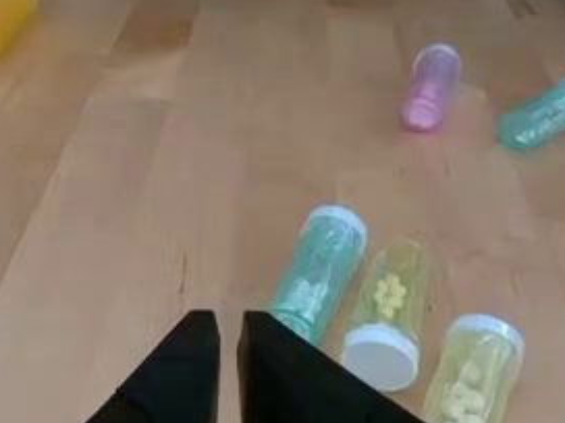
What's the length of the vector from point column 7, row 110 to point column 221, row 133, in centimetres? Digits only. 12.6
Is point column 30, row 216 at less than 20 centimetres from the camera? no
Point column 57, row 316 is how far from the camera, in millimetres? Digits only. 262
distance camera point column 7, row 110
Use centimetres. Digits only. 37.4
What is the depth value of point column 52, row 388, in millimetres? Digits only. 236
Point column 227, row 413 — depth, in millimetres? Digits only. 243
